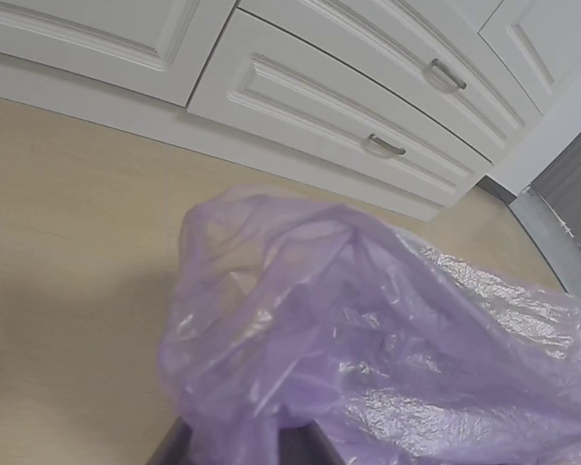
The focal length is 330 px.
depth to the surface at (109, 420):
9.9in
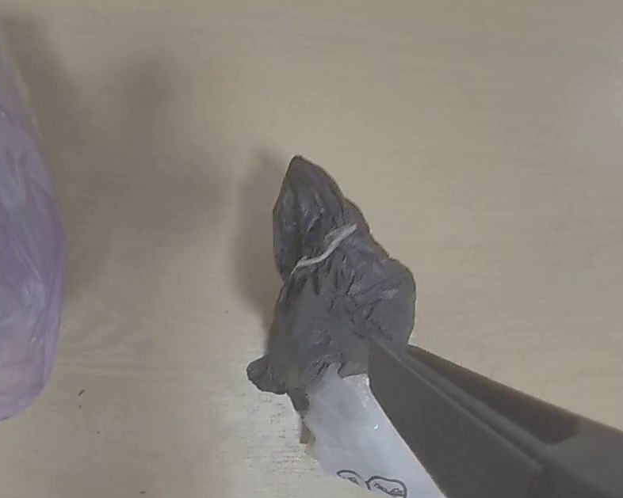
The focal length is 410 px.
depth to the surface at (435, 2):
14.1in
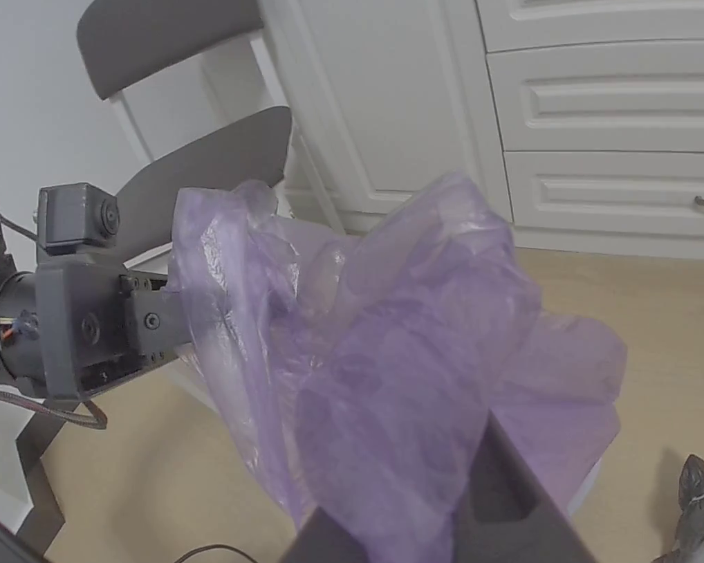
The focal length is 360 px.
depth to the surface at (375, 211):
35.1in
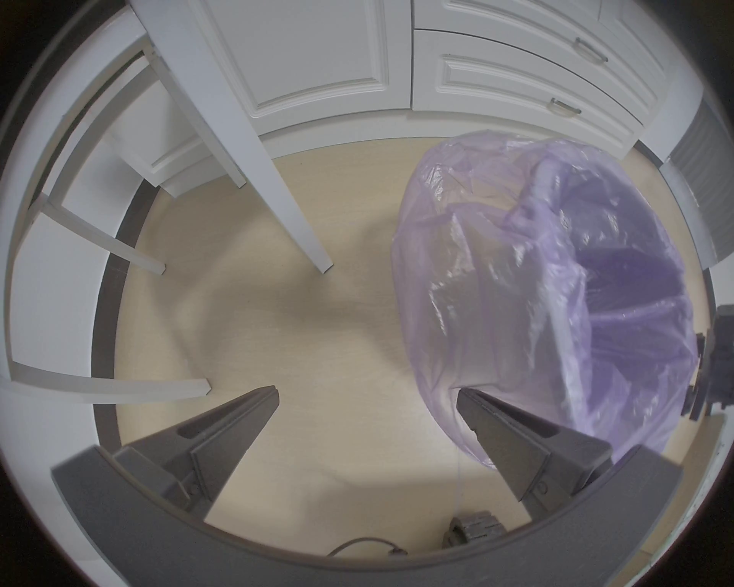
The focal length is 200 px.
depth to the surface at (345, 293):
12.8in
